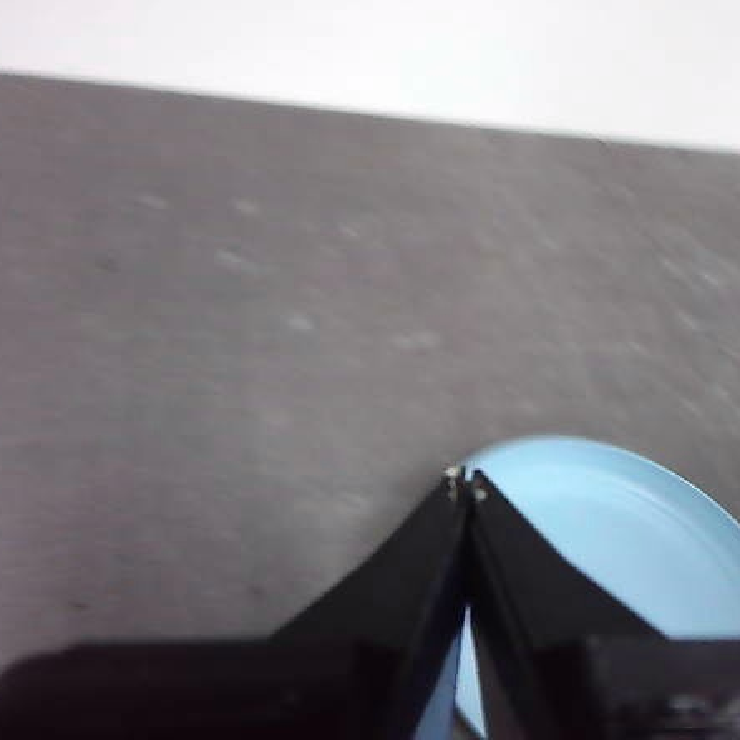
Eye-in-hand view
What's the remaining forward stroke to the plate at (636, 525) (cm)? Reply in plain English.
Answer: The gripper's remaining advance to be level with the plate at (636, 525) is 25.6 cm.
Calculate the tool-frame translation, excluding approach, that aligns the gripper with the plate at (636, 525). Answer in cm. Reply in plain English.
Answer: To center the plate at (636, 525) on the tool axis, the gripper moves 9.8 cm right and 17.9 cm down.
